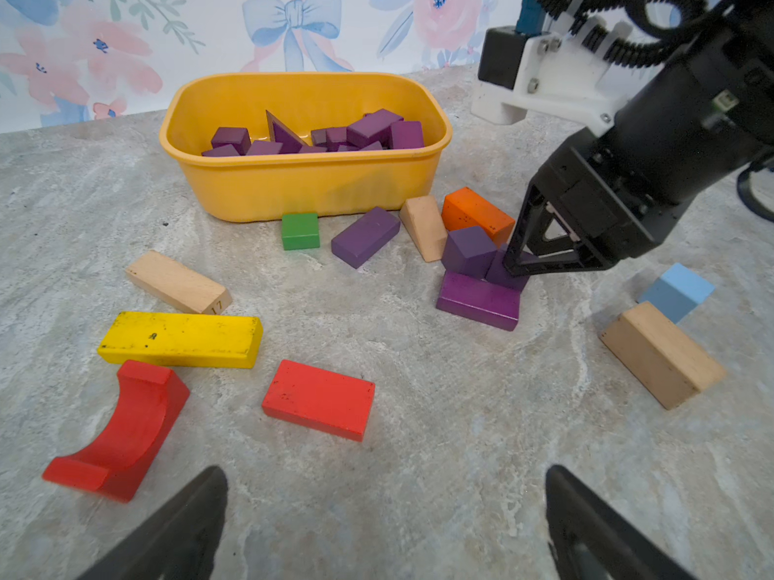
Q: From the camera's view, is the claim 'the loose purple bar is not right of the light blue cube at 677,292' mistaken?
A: no
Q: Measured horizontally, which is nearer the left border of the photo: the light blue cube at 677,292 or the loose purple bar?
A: the loose purple bar
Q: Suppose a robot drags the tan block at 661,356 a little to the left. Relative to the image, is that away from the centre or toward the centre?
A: toward the centre
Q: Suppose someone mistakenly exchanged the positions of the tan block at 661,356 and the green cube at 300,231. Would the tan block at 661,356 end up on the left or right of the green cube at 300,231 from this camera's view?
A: left
